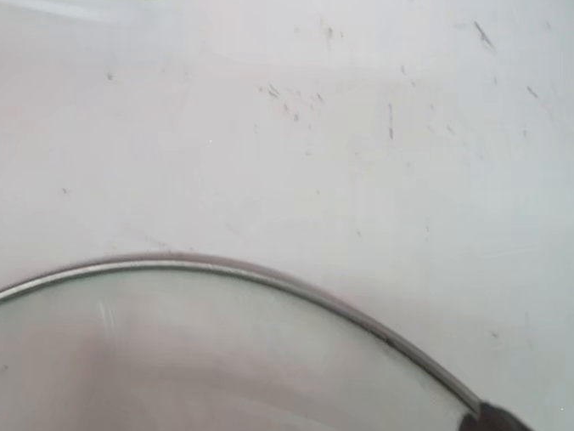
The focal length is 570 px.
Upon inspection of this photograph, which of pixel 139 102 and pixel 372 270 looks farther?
pixel 139 102

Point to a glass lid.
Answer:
(165, 323)

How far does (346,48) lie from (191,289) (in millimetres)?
114

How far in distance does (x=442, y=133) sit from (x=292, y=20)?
0.077 metres

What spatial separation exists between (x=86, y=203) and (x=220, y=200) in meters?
0.048

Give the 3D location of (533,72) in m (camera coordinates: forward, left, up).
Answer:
(0.228, -0.090, 0.052)

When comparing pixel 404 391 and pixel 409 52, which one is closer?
pixel 404 391

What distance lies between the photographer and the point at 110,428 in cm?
16.2

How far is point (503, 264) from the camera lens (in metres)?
0.190

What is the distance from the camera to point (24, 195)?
0.646 feet

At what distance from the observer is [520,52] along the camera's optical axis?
0.232 m

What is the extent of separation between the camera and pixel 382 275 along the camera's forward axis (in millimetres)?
186

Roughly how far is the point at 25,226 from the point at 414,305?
0.129 metres

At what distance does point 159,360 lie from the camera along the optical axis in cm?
17.1

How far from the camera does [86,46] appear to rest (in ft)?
0.769

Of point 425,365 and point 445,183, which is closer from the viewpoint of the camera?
point 425,365

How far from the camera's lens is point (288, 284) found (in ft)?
0.601

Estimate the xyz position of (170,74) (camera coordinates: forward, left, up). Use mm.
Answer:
(227, 49, 55)
